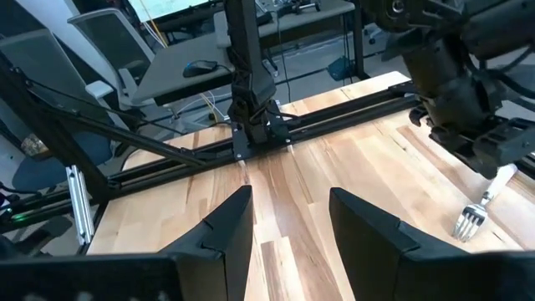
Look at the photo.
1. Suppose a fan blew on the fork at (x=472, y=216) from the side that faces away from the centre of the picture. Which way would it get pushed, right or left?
left
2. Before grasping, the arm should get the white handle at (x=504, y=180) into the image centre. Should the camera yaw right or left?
right
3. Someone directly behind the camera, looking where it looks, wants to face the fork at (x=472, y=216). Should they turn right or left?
right
